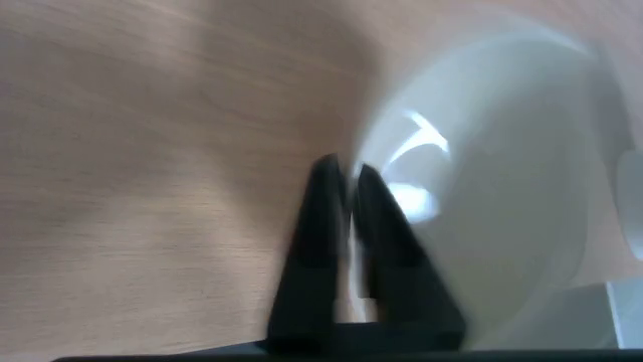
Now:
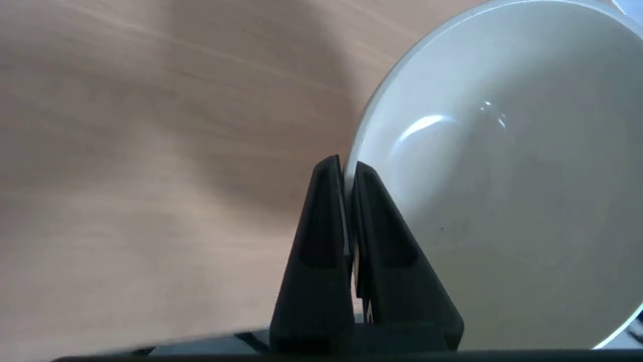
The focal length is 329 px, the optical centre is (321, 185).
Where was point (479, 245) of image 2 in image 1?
[504, 249]
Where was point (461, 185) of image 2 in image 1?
[486, 183]
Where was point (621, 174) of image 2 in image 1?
out of view
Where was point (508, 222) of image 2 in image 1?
[537, 224]
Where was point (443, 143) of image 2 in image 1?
[468, 136]
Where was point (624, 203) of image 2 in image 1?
out of view
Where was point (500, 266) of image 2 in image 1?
[527, 273]
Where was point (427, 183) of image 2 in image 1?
[449, 180]
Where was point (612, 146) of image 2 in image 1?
out of view
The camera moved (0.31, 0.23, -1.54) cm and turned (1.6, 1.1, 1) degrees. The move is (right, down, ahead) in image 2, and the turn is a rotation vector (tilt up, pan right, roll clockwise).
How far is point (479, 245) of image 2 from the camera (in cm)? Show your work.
Match in image 1: (504, 249)
Lens distortion: small
With the camera's turn undone = (504, 249) rotated by (-1.6, -1.1, -1) degrees = (498, 255)
Parallax in x = 498 - 479 = 19 px
Pixels from centre = 498 - 321 = 177 px
Depth = (focal length · move right - pixels from centre · move ahead) / parallax = (329 · 0.31 - 177 · (-1.54)) / 19 = (101.99 - (-272.58)) / 19 = 374.57 / 19 = 19.7 cm
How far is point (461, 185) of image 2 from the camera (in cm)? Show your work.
Match in image 1: (486, 183)
Lens distortion: small
With the camera's turn undone = (486, 183) rotated by (-1.6, -1.1, -1) degrees = (478, 189)
Parallax in x = 478 - 461 = 17 px
Pixels from centre = 478 - 321 = 157 px
Depth = (focal length · move right - pixels from centre · move ahead) / parallax = (329 · 0.31 - 157 · (-1.54)) / 17 = (101.99 - (-241.78)) / 17 = 343.77 / 17 = 20.2 cm
